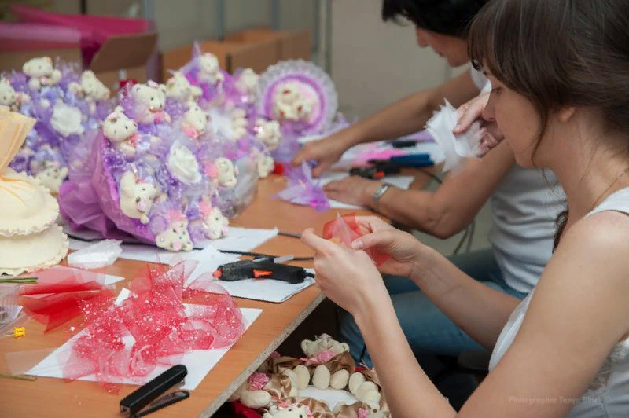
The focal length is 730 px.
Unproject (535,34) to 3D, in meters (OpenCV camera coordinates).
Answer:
(0.30, -0.24, 0.98)

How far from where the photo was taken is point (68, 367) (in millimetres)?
1072

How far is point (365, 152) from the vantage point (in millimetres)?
2416

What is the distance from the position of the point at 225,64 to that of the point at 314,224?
1118 millimetres

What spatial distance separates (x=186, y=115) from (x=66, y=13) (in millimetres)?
1249

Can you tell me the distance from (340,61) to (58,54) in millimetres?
2852

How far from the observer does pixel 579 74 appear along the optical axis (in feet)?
3.16

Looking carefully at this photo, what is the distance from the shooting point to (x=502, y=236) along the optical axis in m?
1.83

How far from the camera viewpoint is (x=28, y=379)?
3.43 feet

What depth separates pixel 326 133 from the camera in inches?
94.5

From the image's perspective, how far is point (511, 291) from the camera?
70.8 inches

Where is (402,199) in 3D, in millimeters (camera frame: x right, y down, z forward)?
(226, -25, 1869)

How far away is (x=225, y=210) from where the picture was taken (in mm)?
1735

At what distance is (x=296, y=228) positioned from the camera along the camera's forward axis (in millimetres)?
1727

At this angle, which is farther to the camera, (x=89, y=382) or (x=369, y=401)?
(x=369, y=401)

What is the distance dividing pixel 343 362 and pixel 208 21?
279 centimetres

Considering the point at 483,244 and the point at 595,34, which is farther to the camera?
the point at 483,244

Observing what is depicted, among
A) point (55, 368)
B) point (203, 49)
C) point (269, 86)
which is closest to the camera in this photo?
point (55, 368)

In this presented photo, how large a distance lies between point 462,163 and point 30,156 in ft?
3.37

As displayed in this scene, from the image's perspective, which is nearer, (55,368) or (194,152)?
(55,368)

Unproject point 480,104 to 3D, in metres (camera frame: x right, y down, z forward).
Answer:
(0.36, -0.23, 1.59)

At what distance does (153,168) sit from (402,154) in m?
1.08

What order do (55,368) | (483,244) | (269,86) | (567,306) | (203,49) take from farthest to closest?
(483,244)
(203,49)
(269,86)
(55,368)
(567,306)
